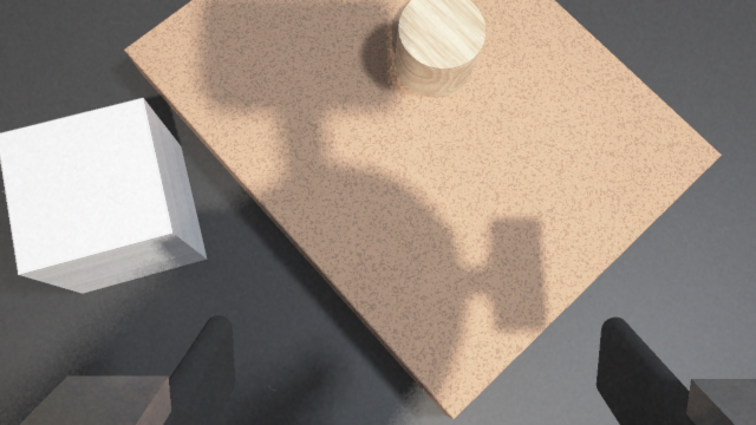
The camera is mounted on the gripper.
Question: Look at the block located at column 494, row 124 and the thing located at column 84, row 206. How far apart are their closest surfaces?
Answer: around 8 mm

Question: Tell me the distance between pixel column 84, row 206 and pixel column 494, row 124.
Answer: around 154 mm

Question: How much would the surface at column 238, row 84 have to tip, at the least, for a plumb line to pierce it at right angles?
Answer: around 0 degrees

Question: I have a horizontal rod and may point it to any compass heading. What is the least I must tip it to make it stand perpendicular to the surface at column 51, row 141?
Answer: around 90 degrees

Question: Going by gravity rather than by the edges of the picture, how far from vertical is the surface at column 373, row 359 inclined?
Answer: around 90 degrees

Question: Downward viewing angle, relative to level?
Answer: around 75 degrees

